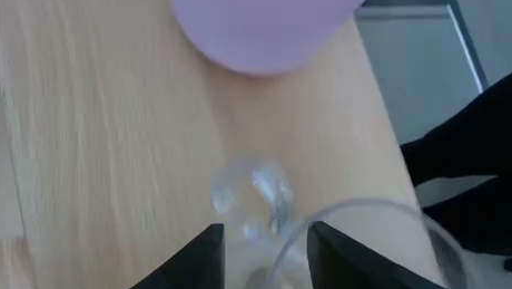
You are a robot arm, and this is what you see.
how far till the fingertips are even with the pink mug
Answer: Around 2.1 in forward.
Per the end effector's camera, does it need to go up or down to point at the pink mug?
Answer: Up in the wrist-cam view.
